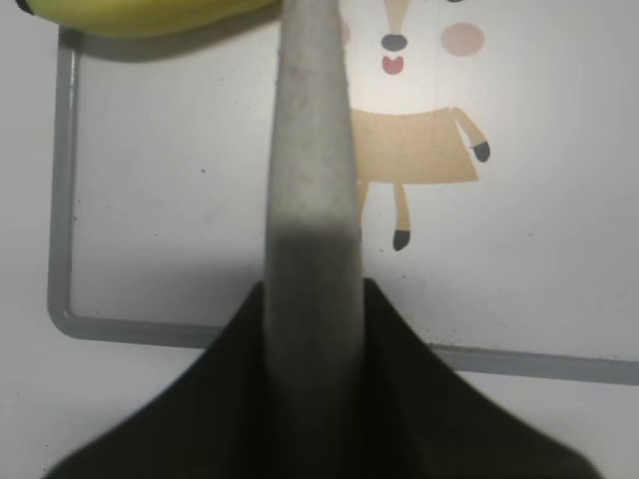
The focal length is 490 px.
Prompt: What depth would a depth sensor at the camera report for the spot at (150, 377)? Report lengths in cm.
Response: 17.9 cm.

Prompt: What depth would a depth sensor at the camera report for the spot at (157, 430)? Report lengths in cm.
Response: 6.4 cm.

Prompt: What depth would a depth sensor at the camera report for the spot at (182, 121)? Report lengths in cm.
Response: 16.7 cm.

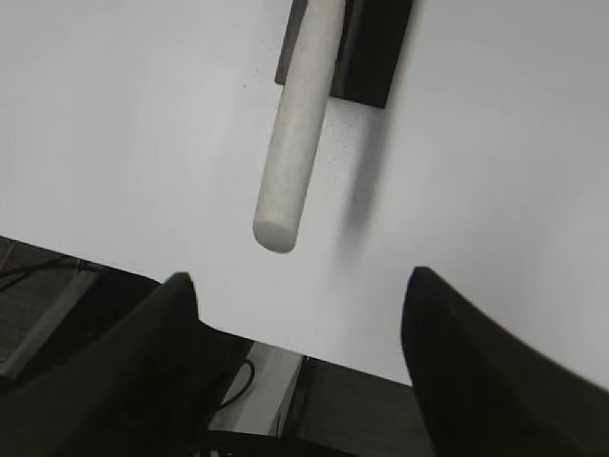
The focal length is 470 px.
Prompt: What depth would a depth sensor at the camera report for the spot at (487, 144)? Report lengths in cm.
Response: 31.6 cm.

Prompt: What depth would a depth sensor at the camera report for the spot at (176, 264)? Report lengths in cm.
Response: 34.5 cm.

Prompt: What depth would a depth sensor at the camera report for the spot at (545, 58)? Report lengths in cm.
Response: 30.8 cm.

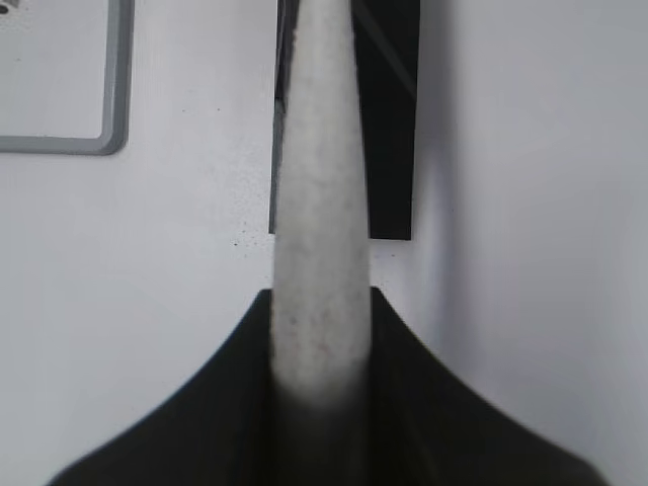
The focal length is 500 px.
Prompt: What depth would a depth sensor at the camera report for the spot at (580, 244)? Report lengths in cm.
Response: 26.3 cm.

Prompt: What depth would a depth sensor at the camera report for the spot at (326, 390)? Report lengths in cm.
Response: 8.7 cm.

Prompt: What depth would a depth sensor at the camera report for the spot at (176, 291)? Report lengths in cm.
Response: 28.7 cm.

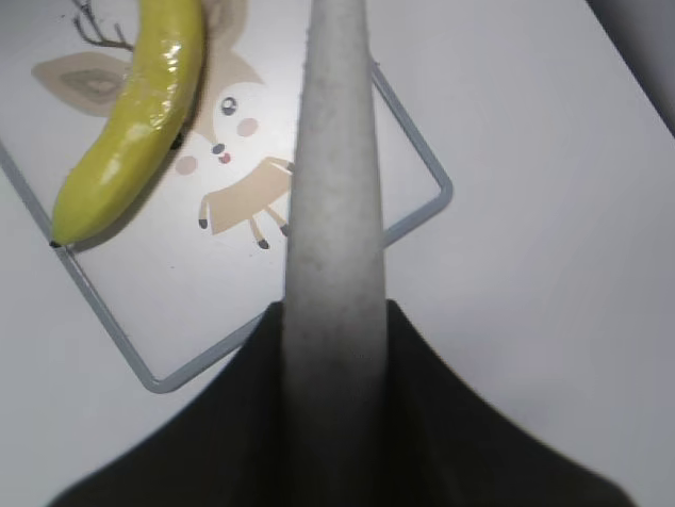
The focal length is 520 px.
Prompt: What depth would a depth sensor at the camera report for the spot at (0, 282)? Report lengths in cm.
Response: 32.5 cm.

Prompt: What depth would a depth sensor at the camera report for the spot at (373, 19)? Report lengths in cm.
Response: 32.1 cm.

Prompt: What depth would a depth sensor at the camera report for the spot at (520, 293)? Report lengths in cm.
Response: 32.9 cm.

